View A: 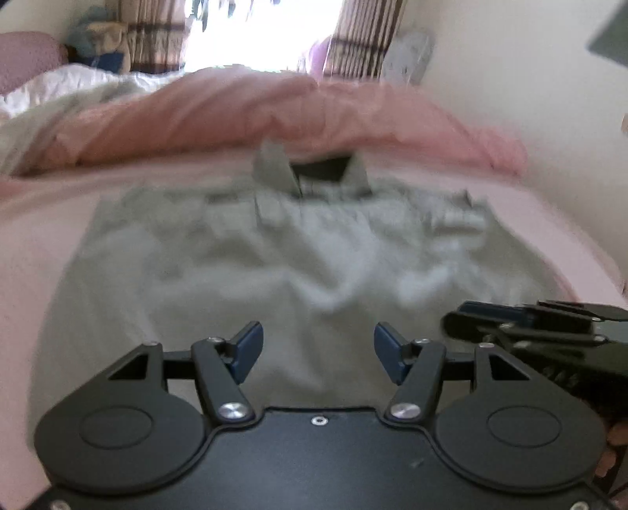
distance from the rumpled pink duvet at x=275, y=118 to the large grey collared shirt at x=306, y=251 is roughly 37.5 centimeters
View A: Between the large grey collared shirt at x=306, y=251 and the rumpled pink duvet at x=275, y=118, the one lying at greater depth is the rumpled pink duvet.
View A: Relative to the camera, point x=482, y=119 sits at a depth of 146.1 centimeters.
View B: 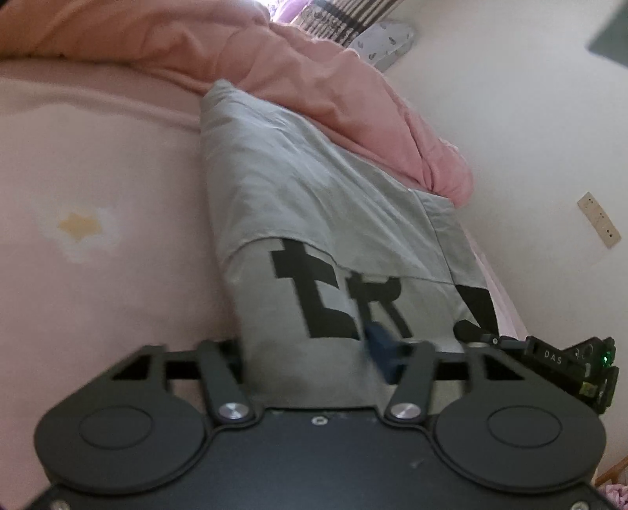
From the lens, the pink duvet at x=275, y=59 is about 39.0 centimeters away.
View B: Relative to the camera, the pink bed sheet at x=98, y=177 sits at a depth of 13.1 centimeters.
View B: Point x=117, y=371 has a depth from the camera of 6.6 centimeters.
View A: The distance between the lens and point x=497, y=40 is 116.2 centimeters.
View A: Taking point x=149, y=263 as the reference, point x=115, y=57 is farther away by 101.4 centimeters.
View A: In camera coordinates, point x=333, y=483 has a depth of 3.9 centimeters.
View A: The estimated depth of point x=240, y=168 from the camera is 43.7 centimeters.
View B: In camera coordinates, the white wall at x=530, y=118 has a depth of 104.5 centimeters.
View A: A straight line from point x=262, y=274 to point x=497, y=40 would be 201.6 centimeters long.
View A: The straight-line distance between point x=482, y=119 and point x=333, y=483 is 196.8 centimeters.
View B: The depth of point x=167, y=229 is 14.3 centimeters.
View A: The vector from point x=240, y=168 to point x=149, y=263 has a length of 26.7 centimeters.
